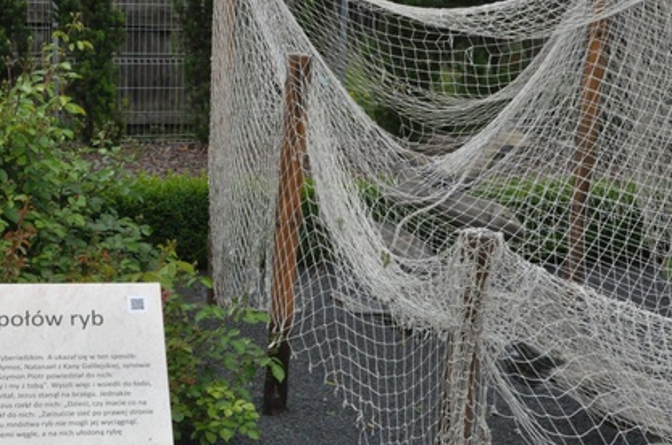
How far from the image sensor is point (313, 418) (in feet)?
14.5

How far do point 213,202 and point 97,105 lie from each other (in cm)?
421

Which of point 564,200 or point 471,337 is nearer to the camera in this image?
point 471,337

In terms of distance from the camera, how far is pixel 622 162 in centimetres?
592

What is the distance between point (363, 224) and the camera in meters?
4.38

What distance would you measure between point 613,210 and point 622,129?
712mm

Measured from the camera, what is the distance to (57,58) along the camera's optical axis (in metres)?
9.63

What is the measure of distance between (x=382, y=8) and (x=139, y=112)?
543 cm

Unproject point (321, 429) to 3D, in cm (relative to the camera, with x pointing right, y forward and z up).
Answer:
(-5, 433, -74)

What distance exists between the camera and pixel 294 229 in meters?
4.39

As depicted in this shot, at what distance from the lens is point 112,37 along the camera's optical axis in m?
9.55

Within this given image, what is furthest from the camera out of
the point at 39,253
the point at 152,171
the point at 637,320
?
the point at 152,171

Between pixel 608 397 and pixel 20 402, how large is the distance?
2243 millimetres

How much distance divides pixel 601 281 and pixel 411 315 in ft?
8.03

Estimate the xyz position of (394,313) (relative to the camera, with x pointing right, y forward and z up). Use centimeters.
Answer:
(18, 379, -28)

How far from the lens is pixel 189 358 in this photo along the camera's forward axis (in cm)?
368

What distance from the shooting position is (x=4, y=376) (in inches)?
93.8

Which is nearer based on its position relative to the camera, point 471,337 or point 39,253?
point 471,337

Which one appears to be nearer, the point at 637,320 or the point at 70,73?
the point at 637,320

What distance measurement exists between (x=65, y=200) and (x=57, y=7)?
19.3 feet

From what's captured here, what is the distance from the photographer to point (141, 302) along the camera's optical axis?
2.55m

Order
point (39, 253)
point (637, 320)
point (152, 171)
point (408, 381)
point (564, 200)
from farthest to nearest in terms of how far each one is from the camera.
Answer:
point (152, 171)
point (564, 200)
point (408, 381)
point (39, 253)
point (637, 320)

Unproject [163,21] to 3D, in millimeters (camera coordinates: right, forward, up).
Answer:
(-1506, 10655, 1751)
